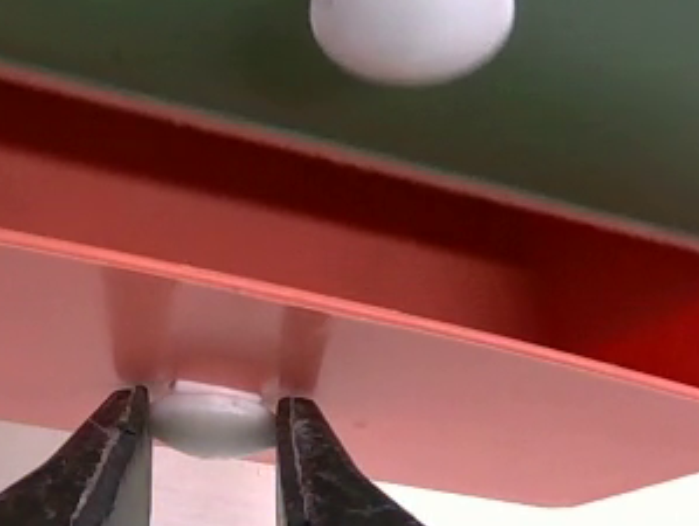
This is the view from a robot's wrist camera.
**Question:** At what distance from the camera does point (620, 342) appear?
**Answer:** around 19.6 centimeters

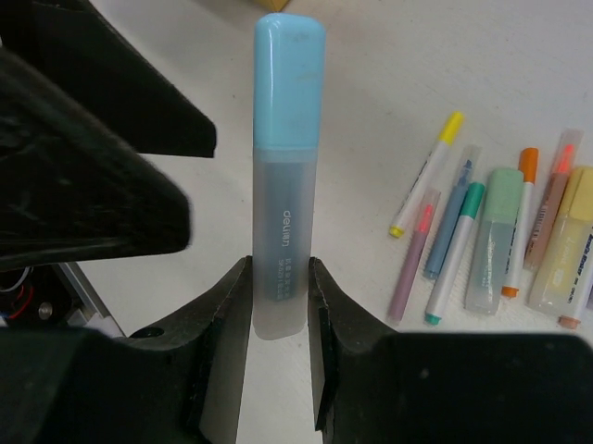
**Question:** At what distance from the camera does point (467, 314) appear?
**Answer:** around 29.2 centimeters

